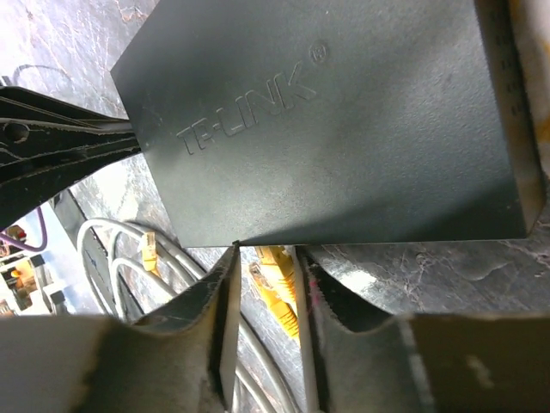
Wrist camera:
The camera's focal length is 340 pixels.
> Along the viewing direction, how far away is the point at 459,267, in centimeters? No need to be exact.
11 cm.
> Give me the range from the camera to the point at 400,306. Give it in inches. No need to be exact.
5 in.
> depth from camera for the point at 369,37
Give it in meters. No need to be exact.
0.08 m.
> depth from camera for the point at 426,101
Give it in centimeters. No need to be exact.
7 cm.
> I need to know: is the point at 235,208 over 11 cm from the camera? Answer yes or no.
Yes.
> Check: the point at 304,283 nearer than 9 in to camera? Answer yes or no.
Yes.
